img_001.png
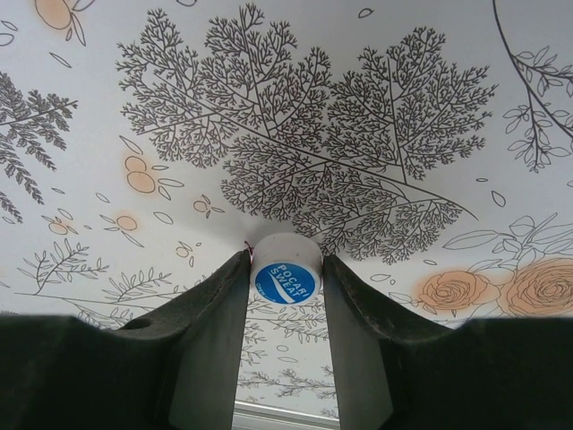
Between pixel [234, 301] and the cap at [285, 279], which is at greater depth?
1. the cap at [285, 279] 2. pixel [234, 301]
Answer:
1.
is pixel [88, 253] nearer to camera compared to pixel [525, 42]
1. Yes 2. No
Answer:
2.
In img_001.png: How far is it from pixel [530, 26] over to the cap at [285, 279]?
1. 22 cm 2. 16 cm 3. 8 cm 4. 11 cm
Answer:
4.
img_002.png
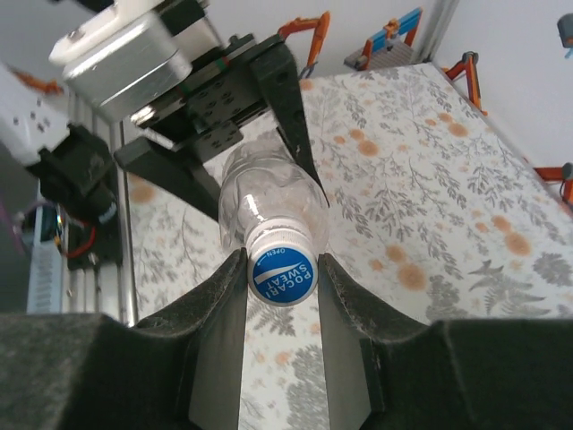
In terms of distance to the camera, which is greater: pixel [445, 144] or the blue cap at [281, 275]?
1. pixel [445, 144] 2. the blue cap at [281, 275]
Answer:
1.
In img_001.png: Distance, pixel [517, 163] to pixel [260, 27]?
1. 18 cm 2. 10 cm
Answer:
2.
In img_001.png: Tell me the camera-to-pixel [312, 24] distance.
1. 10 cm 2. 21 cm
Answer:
1.
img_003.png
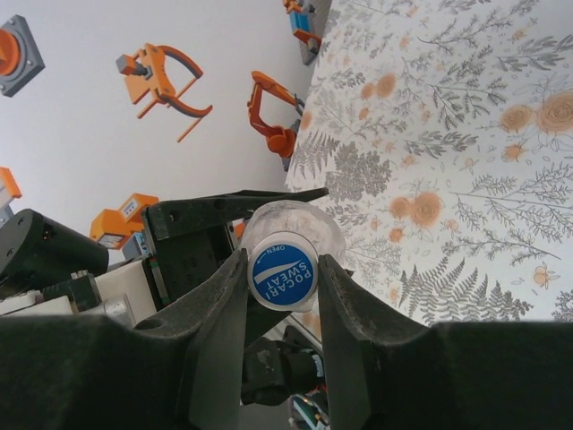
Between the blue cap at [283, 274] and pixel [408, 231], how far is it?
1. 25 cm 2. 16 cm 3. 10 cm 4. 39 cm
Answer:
4.
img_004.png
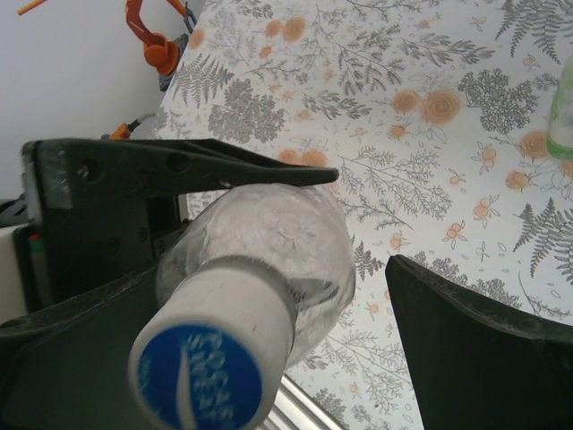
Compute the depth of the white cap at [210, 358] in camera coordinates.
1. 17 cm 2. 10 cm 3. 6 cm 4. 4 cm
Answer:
3.
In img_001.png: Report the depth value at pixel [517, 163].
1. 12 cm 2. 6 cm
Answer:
1.
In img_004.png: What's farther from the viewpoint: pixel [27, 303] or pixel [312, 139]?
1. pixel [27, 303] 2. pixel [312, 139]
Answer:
2.
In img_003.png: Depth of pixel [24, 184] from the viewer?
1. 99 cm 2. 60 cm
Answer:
2.
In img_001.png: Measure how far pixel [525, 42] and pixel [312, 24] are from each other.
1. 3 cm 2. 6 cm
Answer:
2.
